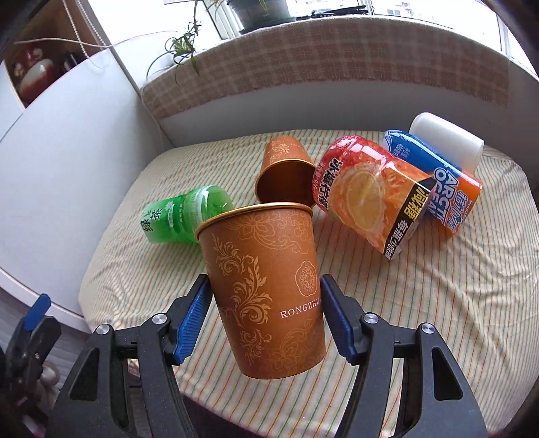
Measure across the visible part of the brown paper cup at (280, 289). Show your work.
Physical size ≈ 5.3 cm
Edge pixels: (215, 301), (319, 282)
Apparent size = √((319 - 215)² + (301 - 282)²) = 106 px
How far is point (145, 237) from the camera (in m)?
0.30
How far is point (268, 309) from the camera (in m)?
0.09
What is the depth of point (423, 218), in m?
0.18
